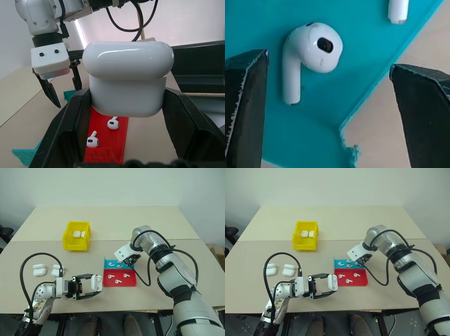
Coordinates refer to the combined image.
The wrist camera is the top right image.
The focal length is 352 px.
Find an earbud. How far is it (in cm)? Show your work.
Location: (309, 54)
Edges: (282, 79), (334, 30)
Size in pixels = √((334 - 282)² + (79 - 30)²) = 71 px
Actual size ≈ 2.5 cm
Distance from the camera = focal length × actual size / size in pixels = 352 × 2.5 / 71 = 12.4 cm
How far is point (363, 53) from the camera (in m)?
0.127
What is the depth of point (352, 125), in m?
0.142
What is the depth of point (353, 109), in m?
0.137
